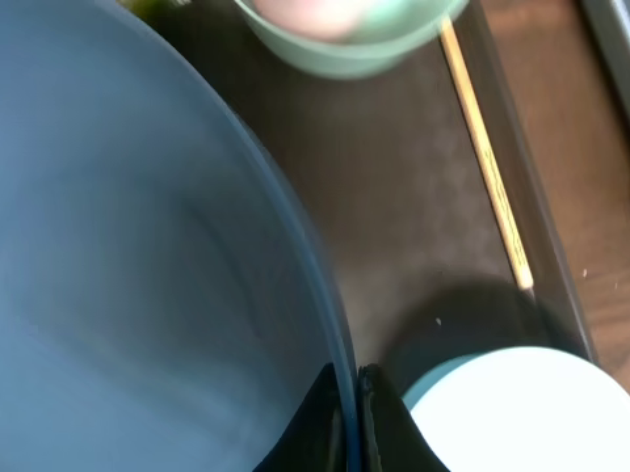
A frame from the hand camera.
> I need to know: is the spot at x=225, y=75 nearer the camera than the spot at x=135, y=293 is?
A. No B. Yes
A
> Which is farther from the spot the photo was taken from, the spot at x=542, y=299 or the spot at x=217, y=424?
A. the spot at x=217, y=424 B. the spot at x=542, y=299
B
> Estimate how far from the lens the spot at x=398, y=36 is.
A. 4.1 in B. 7.1 in
B
> Guess how far the spot at x=278, y=401 is from the lens.
A. 4.7 in B. 8.6 in C. 15.6 in
A
> From this vantage point, how far off is the spot at x=72, y=78?
A. 2.7 in B. 1.4 in C. 4.9 in D. 9.2 in
C
